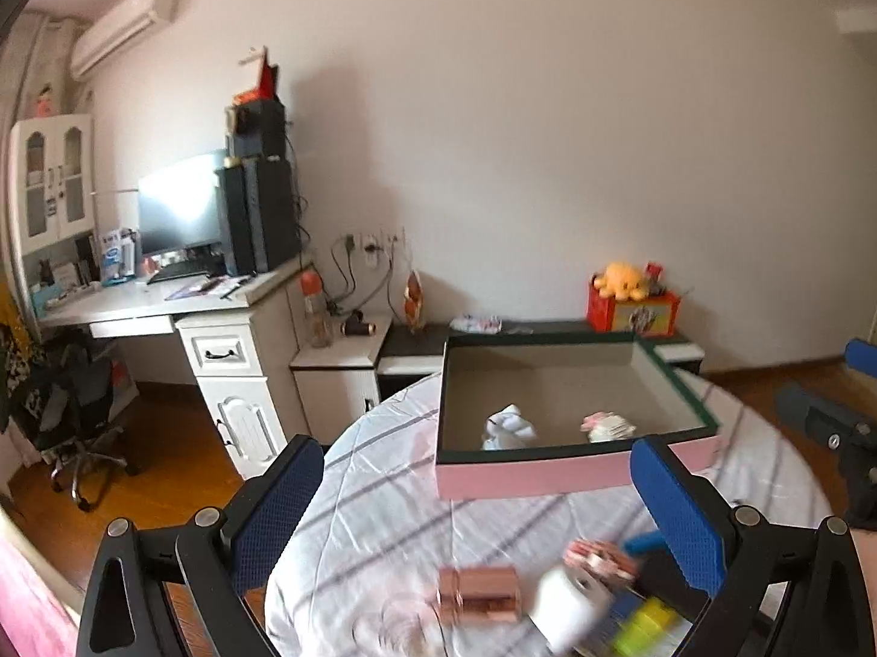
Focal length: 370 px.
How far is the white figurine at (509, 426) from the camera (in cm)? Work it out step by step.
Actual size ≈ 4.6 cm
Opposite edges: (485, 428), (532, 425)
Apparent size = √((532 - 485)² + (428 - 425)²) = 47 px
Distance = focal length · actual size / apparent size = 370 · 4.6 / 47 = 36.2 cm
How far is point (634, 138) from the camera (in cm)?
122.9
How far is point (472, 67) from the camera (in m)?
1.112
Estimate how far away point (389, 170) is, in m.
1.245
